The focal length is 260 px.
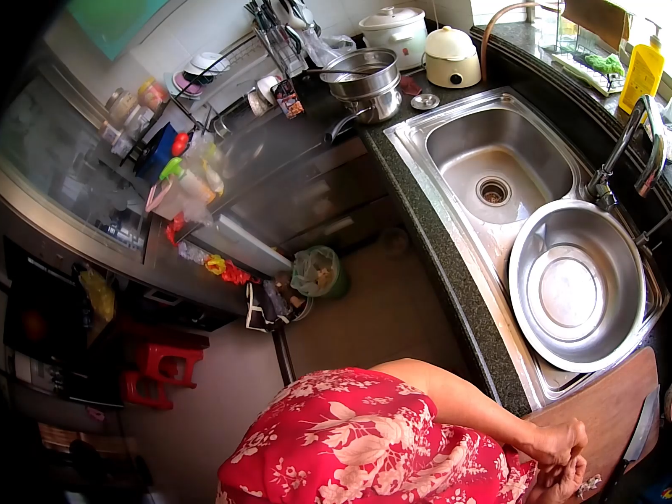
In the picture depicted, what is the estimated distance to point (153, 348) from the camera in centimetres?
136.8

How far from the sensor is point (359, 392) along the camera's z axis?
7.19 inches

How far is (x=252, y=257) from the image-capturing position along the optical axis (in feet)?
4.728

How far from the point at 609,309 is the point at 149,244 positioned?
4.745ft

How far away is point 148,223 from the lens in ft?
2.805

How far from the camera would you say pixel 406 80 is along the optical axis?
2.223 ft

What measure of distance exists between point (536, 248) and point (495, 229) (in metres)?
0.107

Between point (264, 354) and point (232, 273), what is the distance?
1.853 ft

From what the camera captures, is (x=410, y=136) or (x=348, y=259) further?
(x=348, y=259)

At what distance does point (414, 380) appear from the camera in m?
0.250

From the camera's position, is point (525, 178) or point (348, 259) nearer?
point (525, 178)

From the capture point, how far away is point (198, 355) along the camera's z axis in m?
1.664

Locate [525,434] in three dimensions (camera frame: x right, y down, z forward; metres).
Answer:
(0.219, 0.226, 0.189)

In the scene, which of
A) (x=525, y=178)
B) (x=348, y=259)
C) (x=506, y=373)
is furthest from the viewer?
(x=348, y=259)

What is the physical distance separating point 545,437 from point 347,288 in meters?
1.197

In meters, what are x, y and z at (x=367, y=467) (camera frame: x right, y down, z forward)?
(0.011, 0.104, 0.092)

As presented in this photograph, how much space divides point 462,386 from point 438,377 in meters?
0.035

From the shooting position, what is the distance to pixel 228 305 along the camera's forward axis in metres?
1.177

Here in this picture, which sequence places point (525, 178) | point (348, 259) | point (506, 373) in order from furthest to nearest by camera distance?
point (348, 259)
point (525, 178)
point (506, 373)

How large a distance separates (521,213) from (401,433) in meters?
0.733

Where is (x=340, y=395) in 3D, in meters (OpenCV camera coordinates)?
(0.001, 0.107, 0.171)

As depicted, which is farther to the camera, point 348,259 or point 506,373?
point 348,259

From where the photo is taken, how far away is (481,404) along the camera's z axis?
23.8cm
